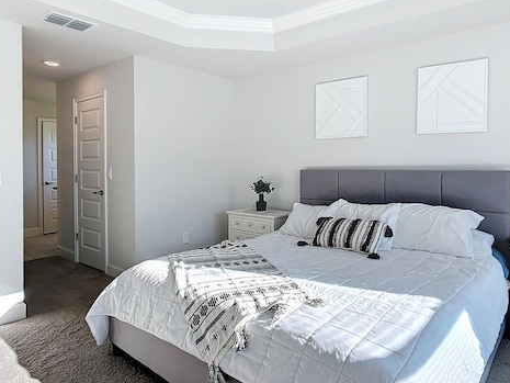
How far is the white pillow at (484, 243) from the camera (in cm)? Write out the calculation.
Opposite edges: (482, 231), (482, 258)
True size ~ 20.2 cm
Size in the image = 258 - 231 = 27 px
Focal length ~ 360 px
Distance = focal length * true size / size in the image = 360 * 20.2 / 27 = 269.3 cm
